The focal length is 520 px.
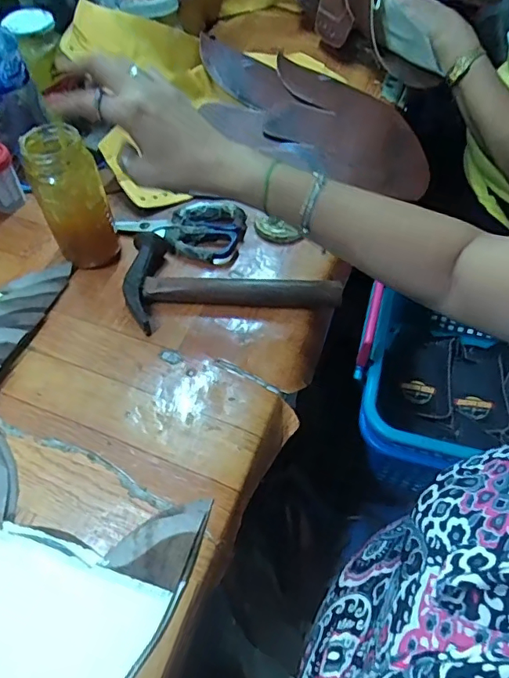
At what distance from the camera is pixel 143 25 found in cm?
68.3

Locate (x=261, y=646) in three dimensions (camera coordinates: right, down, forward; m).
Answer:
(0.007, 0.302, 0.507)

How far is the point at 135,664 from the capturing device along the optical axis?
0.34 metres

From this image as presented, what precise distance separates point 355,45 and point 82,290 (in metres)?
0.58

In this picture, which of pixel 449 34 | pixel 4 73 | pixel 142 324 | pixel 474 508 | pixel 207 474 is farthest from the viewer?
pixel 449 34

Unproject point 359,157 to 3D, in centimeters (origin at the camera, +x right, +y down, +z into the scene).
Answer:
(13.6, -23.4, 66.3)

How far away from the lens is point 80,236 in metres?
0.52

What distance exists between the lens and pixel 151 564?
0.37 meters

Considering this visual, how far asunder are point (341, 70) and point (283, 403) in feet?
1.93

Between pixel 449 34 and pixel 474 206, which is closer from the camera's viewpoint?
pixel 449 34

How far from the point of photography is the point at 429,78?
2.495 ft

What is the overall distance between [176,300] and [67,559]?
252 mm

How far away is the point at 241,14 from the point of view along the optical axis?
950mm

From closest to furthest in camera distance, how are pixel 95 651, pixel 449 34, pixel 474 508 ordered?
pixel 474 508
pixel 95 651
pixel 449 34

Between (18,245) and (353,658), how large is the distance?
20.57 inches

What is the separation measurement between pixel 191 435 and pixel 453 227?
28.0 cm

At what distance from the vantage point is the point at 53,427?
44.2 centimetres

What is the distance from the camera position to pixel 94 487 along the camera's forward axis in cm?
41.2

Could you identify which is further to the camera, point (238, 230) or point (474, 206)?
point (474, 206)

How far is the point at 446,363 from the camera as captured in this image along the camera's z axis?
0.71 m

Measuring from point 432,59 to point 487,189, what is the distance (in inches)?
8.92

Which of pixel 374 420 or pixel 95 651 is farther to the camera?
pixel 374 420

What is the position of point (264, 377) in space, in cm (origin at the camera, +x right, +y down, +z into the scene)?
(0.9, 3.6, 47.3)
